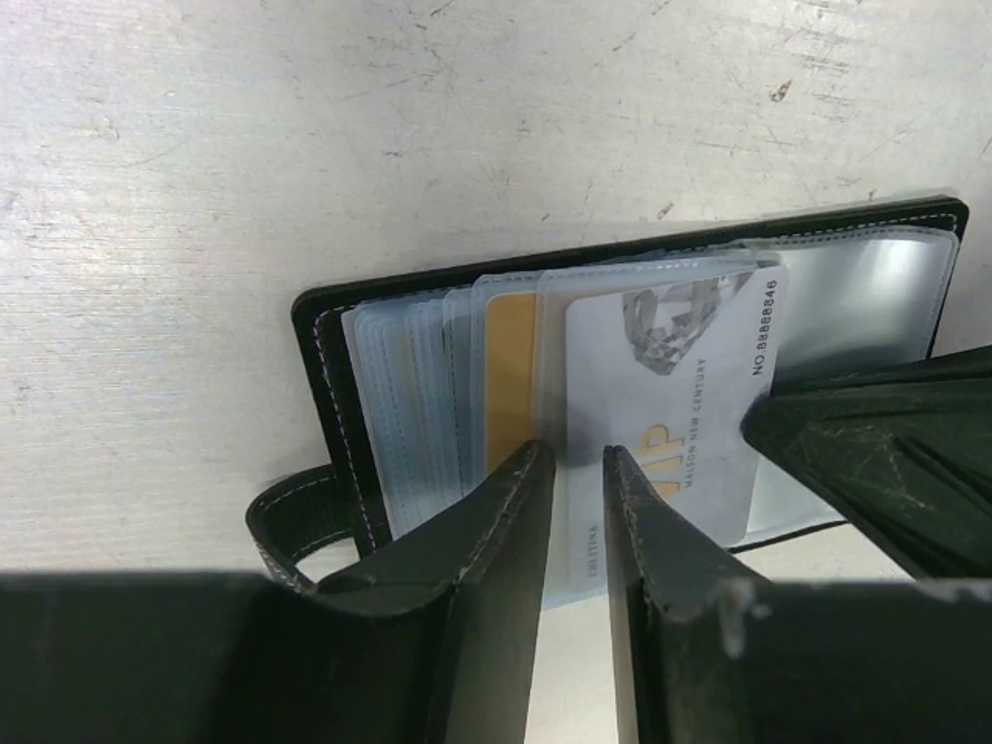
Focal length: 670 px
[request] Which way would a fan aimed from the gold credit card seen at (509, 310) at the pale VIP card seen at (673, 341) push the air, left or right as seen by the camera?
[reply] right
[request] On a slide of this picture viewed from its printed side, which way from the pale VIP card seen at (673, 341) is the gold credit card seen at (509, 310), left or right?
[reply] left
